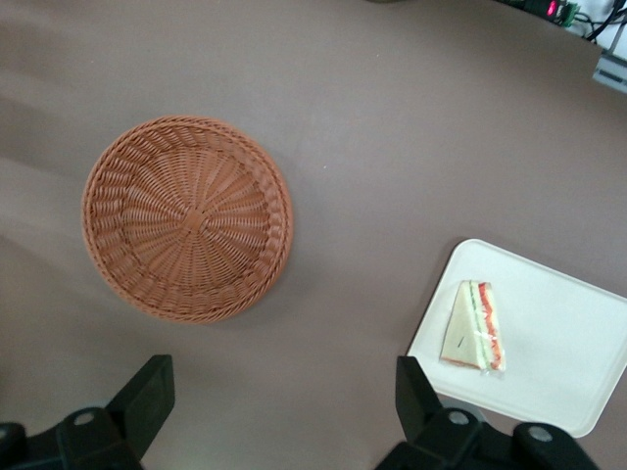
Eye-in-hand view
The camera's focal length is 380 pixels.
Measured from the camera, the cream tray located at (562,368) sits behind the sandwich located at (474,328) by 9.2cm.
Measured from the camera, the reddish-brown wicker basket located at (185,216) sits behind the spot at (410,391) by 44.5cm.
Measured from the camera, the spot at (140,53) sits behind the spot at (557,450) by 45.6cm.
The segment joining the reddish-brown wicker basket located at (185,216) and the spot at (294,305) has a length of 21.8cm.
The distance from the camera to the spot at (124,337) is 60.7cm.
